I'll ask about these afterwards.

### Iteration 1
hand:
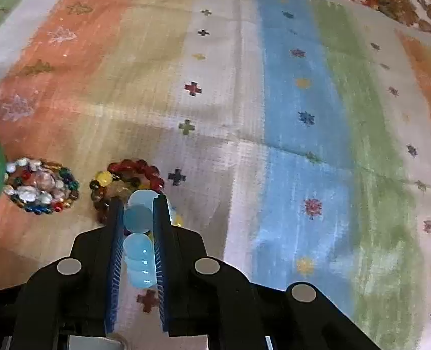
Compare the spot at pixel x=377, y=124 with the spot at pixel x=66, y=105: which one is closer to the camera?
spot at pixel x=66, y=105
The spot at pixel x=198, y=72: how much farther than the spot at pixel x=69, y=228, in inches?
4.4
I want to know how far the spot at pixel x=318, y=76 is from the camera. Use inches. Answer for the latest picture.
16.1
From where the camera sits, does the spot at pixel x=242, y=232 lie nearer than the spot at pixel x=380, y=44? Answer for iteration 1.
Yes.

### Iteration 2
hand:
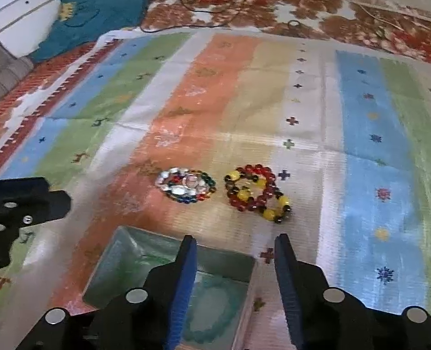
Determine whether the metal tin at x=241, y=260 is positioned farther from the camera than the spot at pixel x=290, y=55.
No.
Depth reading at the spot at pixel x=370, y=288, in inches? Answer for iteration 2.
9.7
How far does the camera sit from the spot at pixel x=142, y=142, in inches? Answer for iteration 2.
17.1
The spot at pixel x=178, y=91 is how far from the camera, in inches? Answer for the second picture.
20.3
